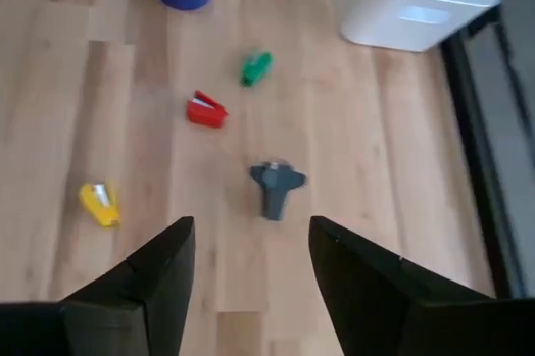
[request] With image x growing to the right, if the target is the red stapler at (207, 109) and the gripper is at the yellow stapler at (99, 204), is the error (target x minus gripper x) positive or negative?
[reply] positive
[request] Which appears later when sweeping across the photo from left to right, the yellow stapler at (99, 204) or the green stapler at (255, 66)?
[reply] the green stapler
